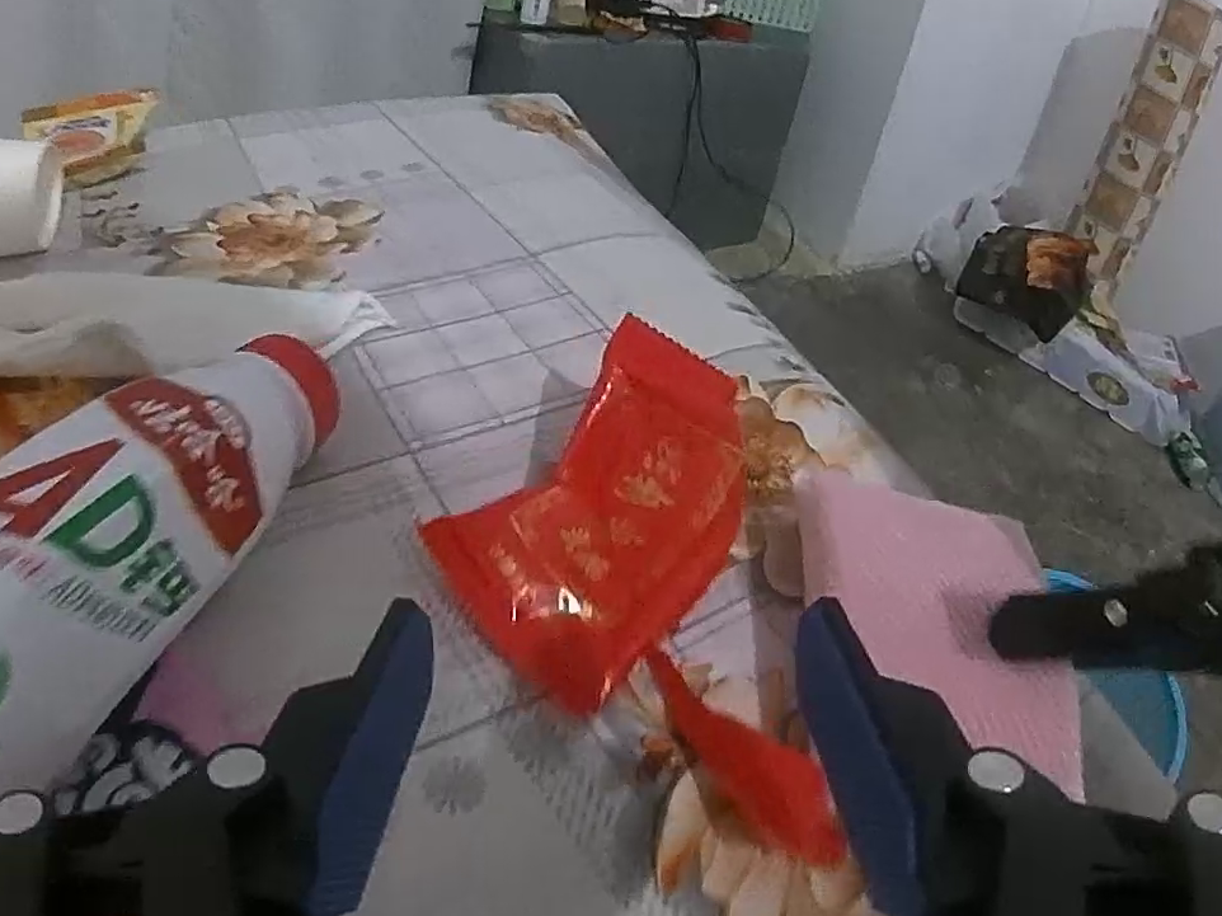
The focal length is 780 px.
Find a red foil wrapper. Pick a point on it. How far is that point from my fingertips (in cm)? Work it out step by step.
Where the fingertips would meet: at (601, 635), depth ≈ 13.1 cm
Red foil wrapper: at (604, 527), depth ≈ 21.6 cm
Ahead = object depth - fingertip depth = 21.6 - 13.1 = 8.5 cm
Right of the fingertips ≈ 0.1 cm
Down from the fingertips ≈ -0.8 cm
Straight-line distance = √(ahead² + right² + down²) = √(8.5² + 0.1² + (-0.8)²) = 8.5 cm
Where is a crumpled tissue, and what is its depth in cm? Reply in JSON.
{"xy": [93, 322], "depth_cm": 20.1}
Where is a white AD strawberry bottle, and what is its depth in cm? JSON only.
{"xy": [22, 590], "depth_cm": 11.5}
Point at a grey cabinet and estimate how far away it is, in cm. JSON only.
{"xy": [644, 111], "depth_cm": 110.3}
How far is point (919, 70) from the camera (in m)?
1.219
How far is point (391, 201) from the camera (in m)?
0.385
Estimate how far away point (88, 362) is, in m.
0.206
